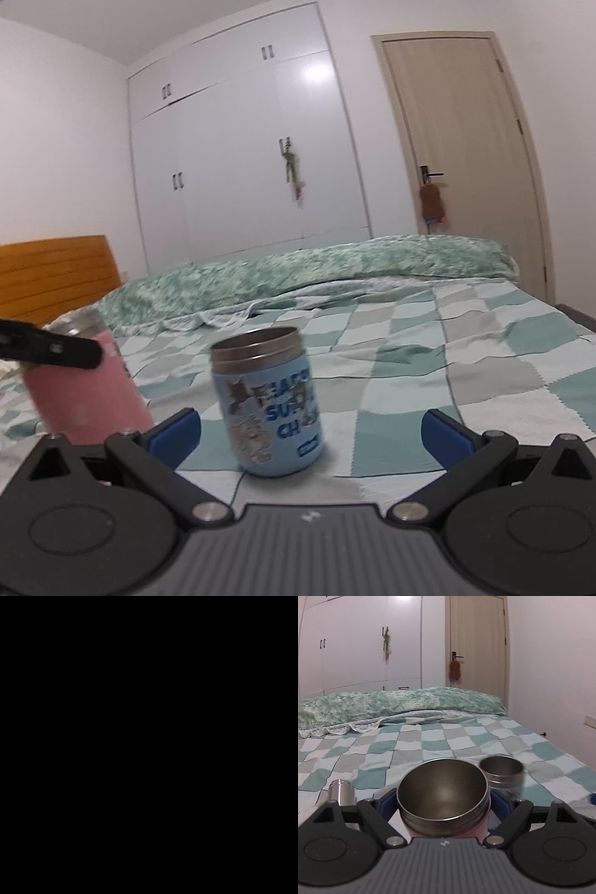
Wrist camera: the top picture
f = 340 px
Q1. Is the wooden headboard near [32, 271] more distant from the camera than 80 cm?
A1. Yes.

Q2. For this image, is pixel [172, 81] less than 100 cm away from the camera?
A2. No.

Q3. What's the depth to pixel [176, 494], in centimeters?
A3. That's 6 cm.

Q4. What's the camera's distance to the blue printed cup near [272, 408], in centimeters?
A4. Maybe 24 cm.

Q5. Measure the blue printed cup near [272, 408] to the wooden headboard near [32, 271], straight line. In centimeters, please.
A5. Approximately 186 cm.

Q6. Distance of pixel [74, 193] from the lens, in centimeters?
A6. The camera is 184 cm from pixel [74, 193].

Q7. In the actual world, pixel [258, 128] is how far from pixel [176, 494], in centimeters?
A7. It's about 244 cm.

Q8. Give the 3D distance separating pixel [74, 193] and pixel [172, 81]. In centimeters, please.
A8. I get 121 cm.

